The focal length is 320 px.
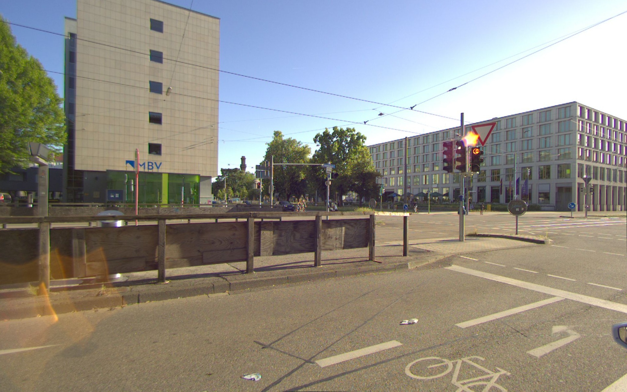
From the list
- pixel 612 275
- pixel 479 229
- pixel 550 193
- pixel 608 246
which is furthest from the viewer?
pixel 550 193

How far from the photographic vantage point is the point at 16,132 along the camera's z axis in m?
25.3

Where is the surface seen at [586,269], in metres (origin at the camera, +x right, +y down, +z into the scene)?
(5.98, 1.50, 7.10)

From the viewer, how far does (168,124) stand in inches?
1435

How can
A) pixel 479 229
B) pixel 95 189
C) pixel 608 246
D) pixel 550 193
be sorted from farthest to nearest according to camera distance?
pixel 550 193 → pixel 95 189 → pixel 479 229 → pixel 608 246

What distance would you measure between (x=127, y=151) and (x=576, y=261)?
38101mm

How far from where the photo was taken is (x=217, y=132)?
39.2 metres

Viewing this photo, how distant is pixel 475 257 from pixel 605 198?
9815cm

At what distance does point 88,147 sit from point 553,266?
38.7m

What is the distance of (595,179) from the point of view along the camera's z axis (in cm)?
7580

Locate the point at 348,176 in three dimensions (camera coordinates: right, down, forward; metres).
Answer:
(6.22, -3.97, 62.11)

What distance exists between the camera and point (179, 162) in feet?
122

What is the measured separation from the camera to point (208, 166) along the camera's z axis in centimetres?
3870

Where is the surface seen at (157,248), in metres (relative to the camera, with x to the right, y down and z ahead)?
(-2.46, 0.74, 4.99)

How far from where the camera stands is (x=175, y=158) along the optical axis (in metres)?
36.8

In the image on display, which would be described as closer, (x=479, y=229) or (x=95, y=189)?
(x=479, y=229)

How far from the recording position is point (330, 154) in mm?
66298

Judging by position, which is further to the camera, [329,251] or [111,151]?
[111,151]

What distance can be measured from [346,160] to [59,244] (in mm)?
56843

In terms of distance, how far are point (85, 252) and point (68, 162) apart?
49.0 metres

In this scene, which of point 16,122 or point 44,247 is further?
point 16,122

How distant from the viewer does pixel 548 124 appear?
2906 inches

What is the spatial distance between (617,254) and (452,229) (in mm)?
7091
